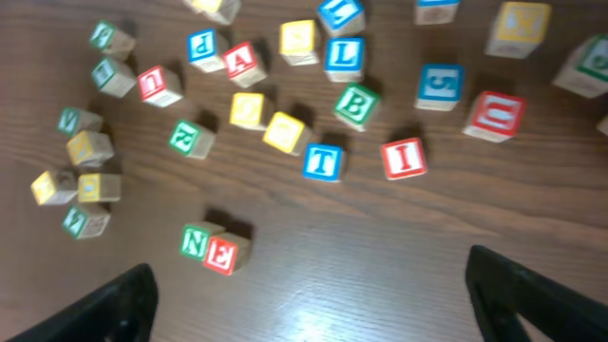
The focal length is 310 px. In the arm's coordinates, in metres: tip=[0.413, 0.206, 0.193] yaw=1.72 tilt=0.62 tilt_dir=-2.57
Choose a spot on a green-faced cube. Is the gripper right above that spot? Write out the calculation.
Green-faced cube: pixel (357, 104)
Going straight down, the gripper lands at: (362, 234)
Offset right in the picture ~ 0.002 m
Offset up in the picture ~ 0.112 m
Picture right, in the arm's axes = (cos(yaw), sin(yaw)) = (cos(1.72), sin(1.72)) = (-0.149, 0.989)
Picture up, in the arm's axes = (-sin(yaw), cos(yaw)) = (-0.989, -0.149)
Move = offset right * picture right + offset up * picture up = 0.002 * (-0.149, 0.989) + 0.112 * (-0.989, -0.149) = (-0.111, -0.015) m
Target = tip + move = (0.413, 0.206) + (-0.111, -0.015) = (0.302, 0.191) m
Distance to move = sqrt((-0.111)**2 + (-0.015)**2) = 0.112 m
Lined up (within 0.02 m)? 0.112 >= 0.02, so no
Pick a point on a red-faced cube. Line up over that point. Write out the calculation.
Red-faced cube: pixel (404, 158)
Going straight down, the gripper lands at: (362, 234)
Offset right in the picture ~ 0.038 m
Offset up in the picture ~ 0.065 m
Picture right, in the arm's axes = (cos(yaw), sin(yaw)) = (cos(1.72), sin(1.72)) = (-0.149, 0.989)
Picture up, in the arm's axes = (-sin(yaw), cos(yaw)) = (-0.989, -0.149)
Move = offset right * picture right + offset up * picture up = 0.038 * (-0.149, 0.989) + 0.065 * (-0.989, -0.149) = (-0.070, 0.028) m
Target = tip + move = (0.413, 0.206) + (-0.070, 0.028) = (0.343, 0.234) m
Distance to move = sqrt((-0.070)**2 + 0.028**2) = 0.075 m
Lined up already (within 0.02 m)? 0.075 >= 0.02, so no
